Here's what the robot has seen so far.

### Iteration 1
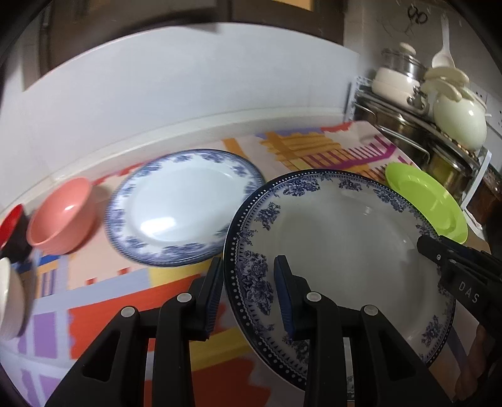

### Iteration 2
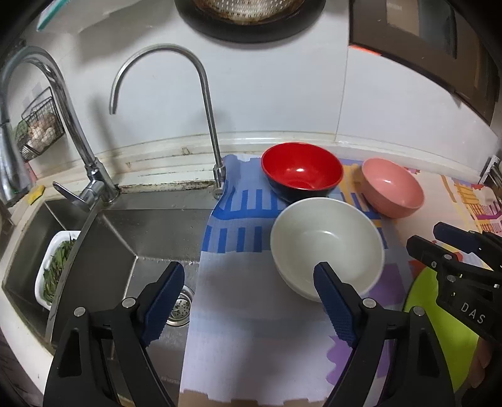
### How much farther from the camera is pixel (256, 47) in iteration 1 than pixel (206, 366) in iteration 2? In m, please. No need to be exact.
0.10

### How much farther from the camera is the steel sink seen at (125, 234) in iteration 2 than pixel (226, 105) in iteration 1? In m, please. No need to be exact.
0.08

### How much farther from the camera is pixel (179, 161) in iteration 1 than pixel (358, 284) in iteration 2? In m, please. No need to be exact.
0.12

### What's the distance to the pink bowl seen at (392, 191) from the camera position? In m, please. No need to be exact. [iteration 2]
0.28

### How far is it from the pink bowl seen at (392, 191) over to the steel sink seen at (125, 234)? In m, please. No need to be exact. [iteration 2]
0.57

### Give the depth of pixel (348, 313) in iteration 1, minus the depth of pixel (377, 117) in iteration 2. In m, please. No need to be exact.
-0.21

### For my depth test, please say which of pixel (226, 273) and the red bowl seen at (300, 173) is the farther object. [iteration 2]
red bowl seen at (300, 173)

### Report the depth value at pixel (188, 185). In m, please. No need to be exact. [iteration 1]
0.25

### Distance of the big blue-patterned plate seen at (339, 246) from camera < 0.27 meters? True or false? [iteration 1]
true

